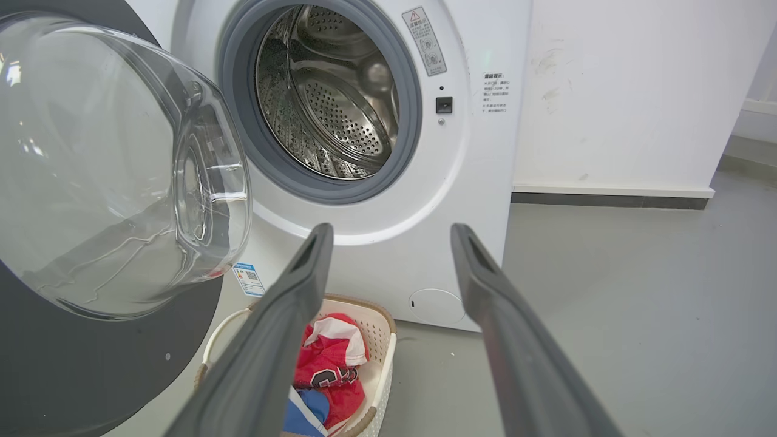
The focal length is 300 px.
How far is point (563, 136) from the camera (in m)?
0.915
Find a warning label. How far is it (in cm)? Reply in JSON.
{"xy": [495, 82], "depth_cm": 35.9}
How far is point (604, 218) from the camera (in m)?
0.936
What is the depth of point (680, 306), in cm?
63.5
